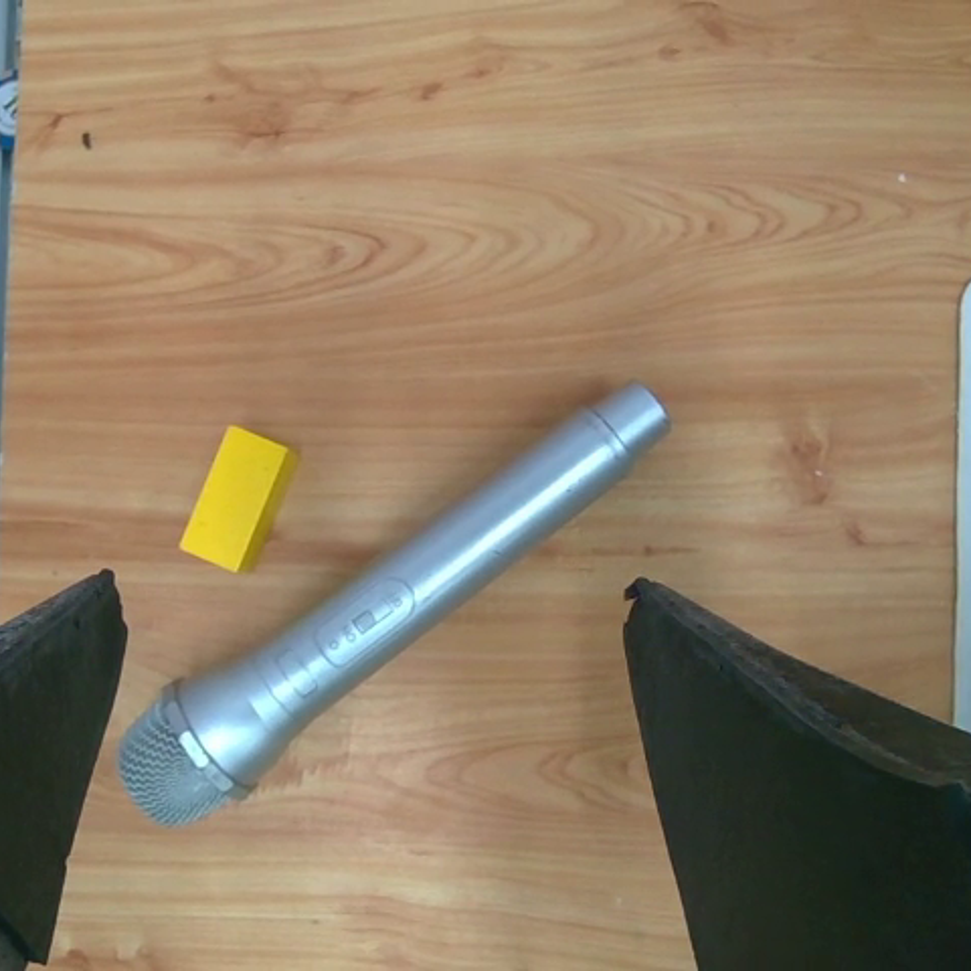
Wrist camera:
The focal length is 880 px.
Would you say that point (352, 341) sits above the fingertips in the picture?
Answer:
yes
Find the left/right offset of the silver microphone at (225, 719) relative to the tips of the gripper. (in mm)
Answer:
53 millimetres left
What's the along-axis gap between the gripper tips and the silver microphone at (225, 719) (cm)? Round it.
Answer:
~5 centimetres
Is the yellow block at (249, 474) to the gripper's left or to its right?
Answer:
left
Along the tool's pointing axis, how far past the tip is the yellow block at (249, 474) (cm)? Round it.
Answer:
~13 centimetres
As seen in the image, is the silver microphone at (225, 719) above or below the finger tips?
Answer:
below
